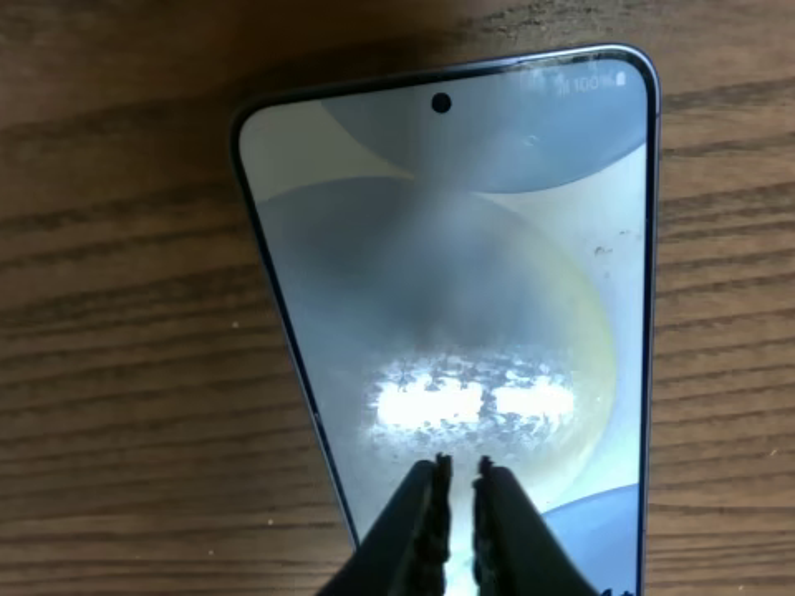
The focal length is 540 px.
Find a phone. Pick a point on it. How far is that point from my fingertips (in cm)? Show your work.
Where the fingertips would meet: at (462, 490), depth ≈ 9.5 cm
Phone: at (451, 187), depth ≈ 9.8 cm
Ahead = object depth - fingertip depth = 9.8 - 9.5 = 0.3 cm
Right of the fingertips ≈ -0.2 cm
Down from the fingertips ≈ -5.4 cm
Distance = √(ahead² + right² + down²) = √(0.3² + (-0.2)² + (-5.4)²) = 5.4 cm
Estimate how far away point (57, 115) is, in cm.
9.3
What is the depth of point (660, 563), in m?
0.159
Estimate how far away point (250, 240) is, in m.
0.106
